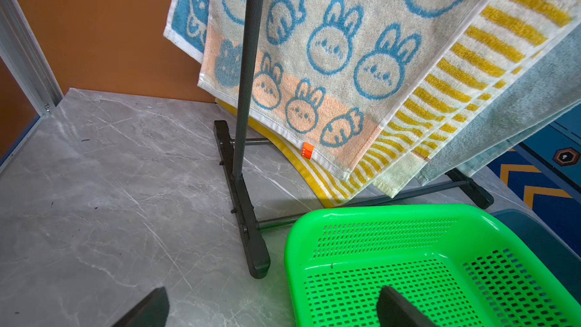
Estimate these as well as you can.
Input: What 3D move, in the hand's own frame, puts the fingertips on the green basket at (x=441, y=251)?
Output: 0.302 m to the right, 0.199 m down, 0.226 m forward
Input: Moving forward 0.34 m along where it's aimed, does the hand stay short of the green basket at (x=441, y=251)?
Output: nope
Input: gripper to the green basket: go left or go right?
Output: right
